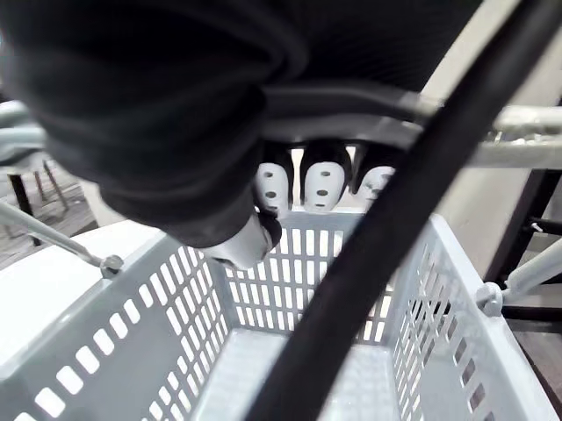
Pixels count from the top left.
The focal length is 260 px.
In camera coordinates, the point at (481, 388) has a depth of 14.4 centimetres.
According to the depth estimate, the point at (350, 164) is 8.6 centimetres from the camera.
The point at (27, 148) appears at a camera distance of 9.7 centimetres.
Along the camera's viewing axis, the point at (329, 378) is 4.4 centimetres out.
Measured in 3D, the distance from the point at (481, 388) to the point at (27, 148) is 24.2 centimetres.
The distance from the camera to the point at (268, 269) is 32.2 centimetres.
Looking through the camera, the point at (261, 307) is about 34.7 centimetres away.
